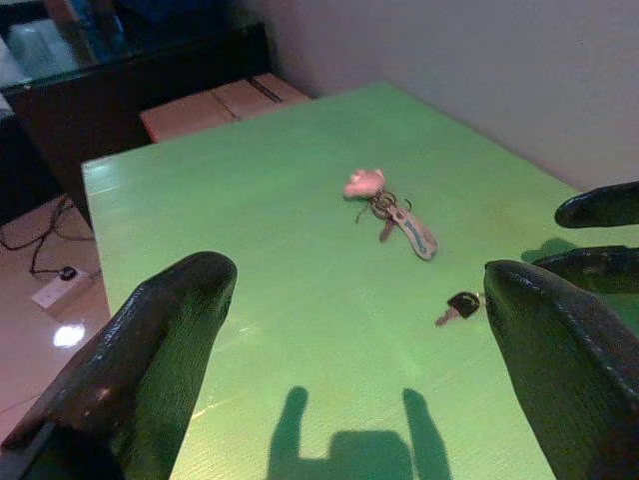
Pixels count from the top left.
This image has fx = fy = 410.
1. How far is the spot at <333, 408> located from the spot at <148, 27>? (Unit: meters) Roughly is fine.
0.98 meters
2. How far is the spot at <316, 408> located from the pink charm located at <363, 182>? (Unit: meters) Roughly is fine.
0.23 meters
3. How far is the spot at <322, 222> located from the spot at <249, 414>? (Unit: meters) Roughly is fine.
0.19 meters
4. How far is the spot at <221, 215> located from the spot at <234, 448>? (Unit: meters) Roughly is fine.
0.23 meters
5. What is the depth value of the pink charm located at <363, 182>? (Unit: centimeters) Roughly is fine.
41 centimeters
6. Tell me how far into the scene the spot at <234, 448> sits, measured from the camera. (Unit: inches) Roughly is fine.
10 inches
